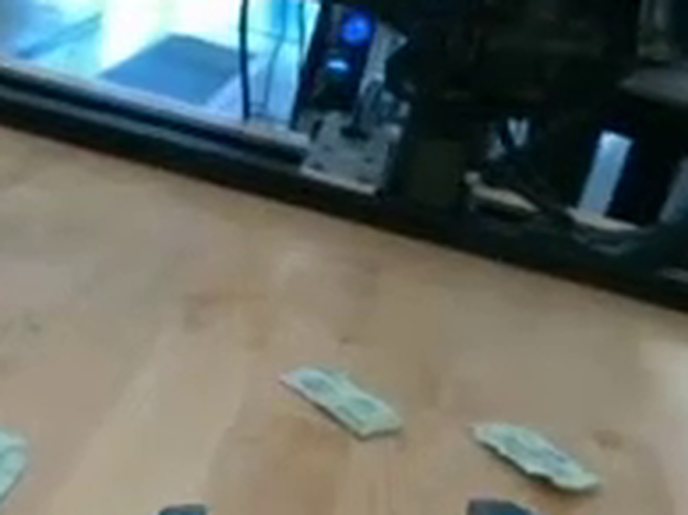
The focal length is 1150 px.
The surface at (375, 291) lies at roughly 62.3 cm from the camera.
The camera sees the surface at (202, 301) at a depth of 55.4 cm.
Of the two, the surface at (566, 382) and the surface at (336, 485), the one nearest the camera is the surface at (336, 485).
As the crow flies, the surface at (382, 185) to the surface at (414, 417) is 27.1 cm.
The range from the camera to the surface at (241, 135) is 78.3 cm.
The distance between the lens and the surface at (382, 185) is 74.0 cm.
